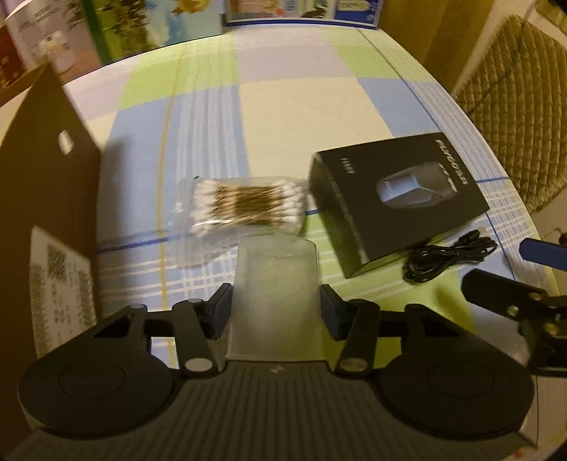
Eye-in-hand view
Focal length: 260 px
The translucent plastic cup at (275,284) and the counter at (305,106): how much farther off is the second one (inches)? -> 4.6
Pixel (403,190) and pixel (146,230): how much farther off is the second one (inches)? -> 1.1
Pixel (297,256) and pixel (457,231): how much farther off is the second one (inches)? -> 1.4
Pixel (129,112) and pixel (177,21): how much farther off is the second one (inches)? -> 1.5
